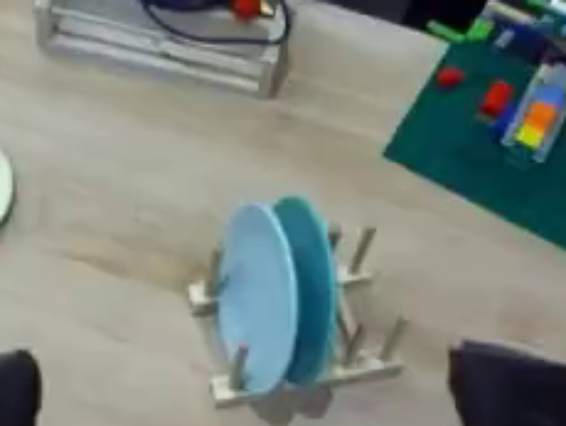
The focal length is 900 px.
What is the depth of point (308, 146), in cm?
68.3
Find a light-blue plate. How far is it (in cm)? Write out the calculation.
Position in the image: (259, 299)
Edges: (257, 205), (257, 392)
Apparent size = 392 - 205 = 187 px
Actual size ≈ 11.0 cm
Depth = focal length · actual size / apparent size = 900 · 11.0 / 187 = 52.9 cm
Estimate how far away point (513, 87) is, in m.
0.73
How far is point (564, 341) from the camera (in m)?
0.63
